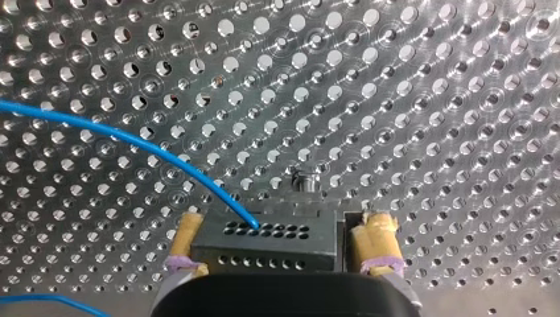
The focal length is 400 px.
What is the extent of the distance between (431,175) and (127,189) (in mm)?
205

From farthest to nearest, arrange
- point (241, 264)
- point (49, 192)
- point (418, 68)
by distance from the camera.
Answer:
1. point (49, 192)
2. point (418, 68)
3. point (241, 264)

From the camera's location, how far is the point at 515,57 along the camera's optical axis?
0.737ft

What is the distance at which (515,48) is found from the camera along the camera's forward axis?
222mm

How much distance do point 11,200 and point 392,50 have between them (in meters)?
0.276

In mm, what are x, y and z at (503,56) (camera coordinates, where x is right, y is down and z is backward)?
(125, -64, -224)

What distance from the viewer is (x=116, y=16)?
0.222 metres

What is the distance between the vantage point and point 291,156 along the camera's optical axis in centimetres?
25.8

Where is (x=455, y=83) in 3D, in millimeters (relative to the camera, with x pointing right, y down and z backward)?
(101, -50, -232)

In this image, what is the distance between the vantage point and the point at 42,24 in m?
0.226

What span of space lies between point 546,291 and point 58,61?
1.209 ft

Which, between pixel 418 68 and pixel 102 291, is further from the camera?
pixel 102 291

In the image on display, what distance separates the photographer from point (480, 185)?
0.859 feet

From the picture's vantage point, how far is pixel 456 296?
0.304m

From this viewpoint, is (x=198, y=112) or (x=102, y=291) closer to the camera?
(x=198, y=112)

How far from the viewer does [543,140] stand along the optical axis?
24.6 centimetres

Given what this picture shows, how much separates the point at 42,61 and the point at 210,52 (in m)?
0.101

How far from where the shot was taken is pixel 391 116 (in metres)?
0.243

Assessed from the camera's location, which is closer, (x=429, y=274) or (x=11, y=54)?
(x=11, y=54)

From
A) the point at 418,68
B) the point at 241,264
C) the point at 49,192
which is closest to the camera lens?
the point at 241,264

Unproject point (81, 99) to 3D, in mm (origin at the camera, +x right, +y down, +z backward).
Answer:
(-123, -43, -245)

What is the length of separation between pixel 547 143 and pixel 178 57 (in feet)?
0.754

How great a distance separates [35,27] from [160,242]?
0.159m
